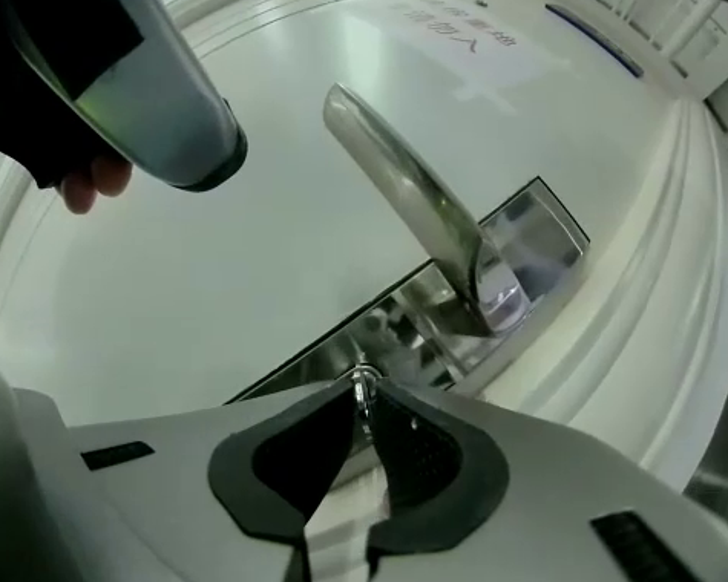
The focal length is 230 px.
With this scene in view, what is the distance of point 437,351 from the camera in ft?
0.424

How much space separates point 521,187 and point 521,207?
22mm

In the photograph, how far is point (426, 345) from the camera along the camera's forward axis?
13.0 centimetres

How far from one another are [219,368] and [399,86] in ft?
0.952

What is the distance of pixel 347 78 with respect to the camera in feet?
0.589

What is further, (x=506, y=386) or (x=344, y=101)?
(x=506, y=386)

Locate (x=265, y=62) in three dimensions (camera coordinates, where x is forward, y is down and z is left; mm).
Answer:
(191, -278, 120)

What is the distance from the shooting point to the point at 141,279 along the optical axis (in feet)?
0.508

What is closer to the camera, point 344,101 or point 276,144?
point 344,101

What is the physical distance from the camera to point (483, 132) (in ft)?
0.542

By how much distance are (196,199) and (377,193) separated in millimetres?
156

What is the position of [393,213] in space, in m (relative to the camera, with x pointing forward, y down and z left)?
(0.155, -0.054, -0.021)

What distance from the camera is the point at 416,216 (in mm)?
87

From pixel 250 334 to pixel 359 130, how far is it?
0.451 feet

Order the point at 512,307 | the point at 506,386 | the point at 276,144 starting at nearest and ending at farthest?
the point at 512,307
the point at 506,386
the point at 276,144

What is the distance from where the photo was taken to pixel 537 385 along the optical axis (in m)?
0.104

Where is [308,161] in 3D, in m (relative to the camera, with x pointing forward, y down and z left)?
(0.165, -0.103, 0.044)

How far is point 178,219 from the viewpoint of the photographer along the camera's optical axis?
0.162 m

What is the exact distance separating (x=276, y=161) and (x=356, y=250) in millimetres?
105

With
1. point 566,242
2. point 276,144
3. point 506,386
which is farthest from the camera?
point 276,144

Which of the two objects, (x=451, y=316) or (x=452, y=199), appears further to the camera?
(x=451, y=316)

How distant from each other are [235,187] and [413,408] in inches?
7.75

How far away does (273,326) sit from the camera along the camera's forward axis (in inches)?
5.72
